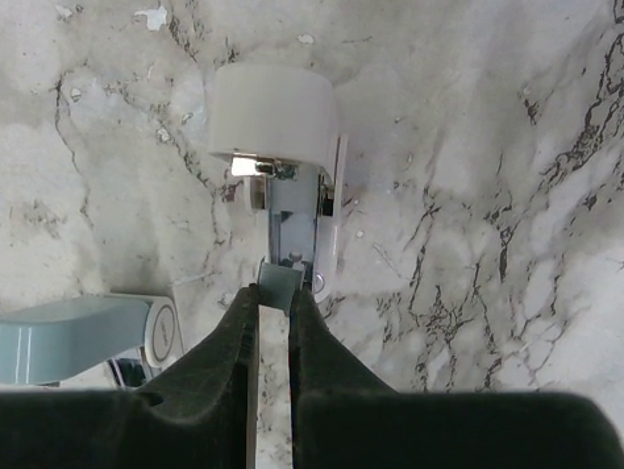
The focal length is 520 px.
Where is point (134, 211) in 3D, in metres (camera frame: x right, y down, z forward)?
(-0.062, -0.008, 0.181)

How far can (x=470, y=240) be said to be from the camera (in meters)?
0.17

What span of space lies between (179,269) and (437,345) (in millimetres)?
101

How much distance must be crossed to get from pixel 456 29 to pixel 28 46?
5.00 inches

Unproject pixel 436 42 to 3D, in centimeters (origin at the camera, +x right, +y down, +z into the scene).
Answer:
(3.4, -5.3, 14.2)

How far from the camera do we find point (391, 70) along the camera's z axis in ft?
0.48

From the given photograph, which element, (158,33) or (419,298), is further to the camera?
(419,298)

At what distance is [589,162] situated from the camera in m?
0.15

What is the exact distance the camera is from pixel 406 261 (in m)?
0.18

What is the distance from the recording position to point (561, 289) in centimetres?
17.7

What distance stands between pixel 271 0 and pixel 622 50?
9.5cm

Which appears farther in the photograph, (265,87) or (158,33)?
(158,33)

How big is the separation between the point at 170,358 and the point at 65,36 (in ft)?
0.39

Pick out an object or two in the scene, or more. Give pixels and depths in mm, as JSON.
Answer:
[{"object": "stapler", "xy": [292, 216], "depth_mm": 150}]

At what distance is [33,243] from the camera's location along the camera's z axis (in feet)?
0.63

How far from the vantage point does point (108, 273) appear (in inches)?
7.74

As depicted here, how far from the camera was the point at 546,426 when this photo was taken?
0.03m

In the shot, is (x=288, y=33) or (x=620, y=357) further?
(x=620, y=357)
